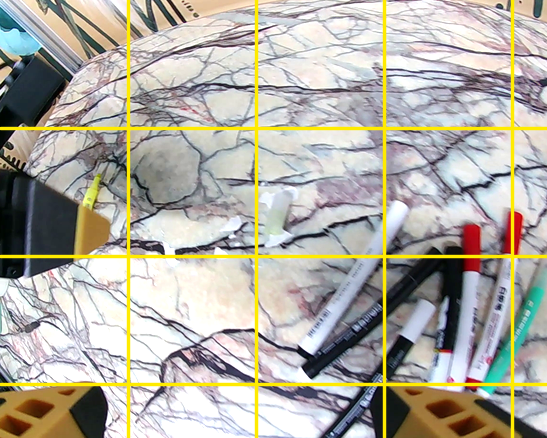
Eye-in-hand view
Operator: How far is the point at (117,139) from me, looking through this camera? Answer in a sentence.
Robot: The z-distance from the camera to the point at (117,139) is 419 millimeters.
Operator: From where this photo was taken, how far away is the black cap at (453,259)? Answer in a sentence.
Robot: The estimated depth of the black cap at (453,259) from the camera is 217 millimeters.
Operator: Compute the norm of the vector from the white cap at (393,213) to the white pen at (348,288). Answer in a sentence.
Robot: The distance separating the white cap at (393,213) and the white pen at (348,288) is roughly 70 millimeters.
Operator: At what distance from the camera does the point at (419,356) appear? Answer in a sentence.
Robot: The camera is separated from the point at (419,356) by 208 millimeters.
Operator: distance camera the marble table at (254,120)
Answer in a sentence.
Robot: From the lens, the marble table at (254,120) is about 346 millimeters away.
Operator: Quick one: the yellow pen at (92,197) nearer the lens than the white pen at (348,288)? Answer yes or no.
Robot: No.
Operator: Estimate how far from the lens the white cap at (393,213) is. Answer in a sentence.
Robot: The range from the camera to the white cap at (393,213) is 246 millimeters.
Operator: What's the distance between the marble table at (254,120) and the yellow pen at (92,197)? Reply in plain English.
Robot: Straight-line distance, the marble table at (254,120) to the yellow pen at (92,197): 233 millimeters.
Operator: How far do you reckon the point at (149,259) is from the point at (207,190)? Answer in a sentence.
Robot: The vector from the point at (149,259) to the point at (207,190) has a length of 95 millimeters.
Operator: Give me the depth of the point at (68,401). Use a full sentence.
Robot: The distance from the camera to the point at (68,401) comes out to 64 millimeters.
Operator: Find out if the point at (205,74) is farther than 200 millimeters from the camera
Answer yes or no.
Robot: Yes.
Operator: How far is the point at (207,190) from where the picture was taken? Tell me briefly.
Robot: The depth of the point at (207,190) is 328 millimeters.
